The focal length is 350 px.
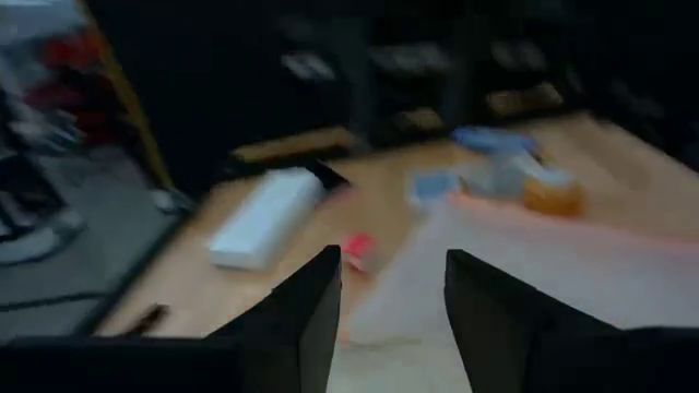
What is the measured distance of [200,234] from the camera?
590mm

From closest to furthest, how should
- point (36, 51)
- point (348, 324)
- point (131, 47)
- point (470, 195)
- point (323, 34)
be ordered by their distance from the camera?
1. point (323, 34)
2. point (348, 324)
3. point (470, 195)
4. point (131, 47)
5. point (36, 51)

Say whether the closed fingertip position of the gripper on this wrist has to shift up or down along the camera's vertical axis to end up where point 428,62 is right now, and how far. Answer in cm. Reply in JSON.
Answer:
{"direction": "up", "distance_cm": 11.4}

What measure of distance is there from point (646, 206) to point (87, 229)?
166.63 inches

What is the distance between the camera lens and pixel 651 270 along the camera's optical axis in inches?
12.52

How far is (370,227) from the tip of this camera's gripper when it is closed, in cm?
37.6

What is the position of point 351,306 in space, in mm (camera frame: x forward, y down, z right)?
(368, 111, -1)

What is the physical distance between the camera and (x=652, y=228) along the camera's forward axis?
1.181ft

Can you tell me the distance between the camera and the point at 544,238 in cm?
38.6

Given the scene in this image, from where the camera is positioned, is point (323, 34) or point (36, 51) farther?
point (36, 51)

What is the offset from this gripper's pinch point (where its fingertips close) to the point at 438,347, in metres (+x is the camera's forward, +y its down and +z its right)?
(0.187, 0.105, 0.063)

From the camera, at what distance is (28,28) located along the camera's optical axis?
9.992 ft

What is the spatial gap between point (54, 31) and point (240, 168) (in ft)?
11.74

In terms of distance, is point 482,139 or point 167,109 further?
point 167,109

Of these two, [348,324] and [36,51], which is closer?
[348,324]

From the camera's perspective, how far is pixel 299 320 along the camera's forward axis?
6.1 centimetres

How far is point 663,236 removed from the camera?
348 mm

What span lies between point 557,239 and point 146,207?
3884 millimetres

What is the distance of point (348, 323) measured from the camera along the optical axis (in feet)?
1.14

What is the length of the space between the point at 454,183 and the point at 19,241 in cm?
403.4

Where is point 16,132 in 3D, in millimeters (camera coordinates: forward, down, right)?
(3184, -611, -3048)

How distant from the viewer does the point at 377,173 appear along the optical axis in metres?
0.62

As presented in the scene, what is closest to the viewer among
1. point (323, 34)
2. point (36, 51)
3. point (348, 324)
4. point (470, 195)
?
point (323, 34)

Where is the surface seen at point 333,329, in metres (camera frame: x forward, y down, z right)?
(0.086, 0.032, -0.004)

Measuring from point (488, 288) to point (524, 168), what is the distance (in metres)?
0.48

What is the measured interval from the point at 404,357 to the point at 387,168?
15.17 inches

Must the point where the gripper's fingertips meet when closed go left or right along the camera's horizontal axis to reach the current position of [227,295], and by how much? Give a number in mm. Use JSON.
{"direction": "left", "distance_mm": 163}
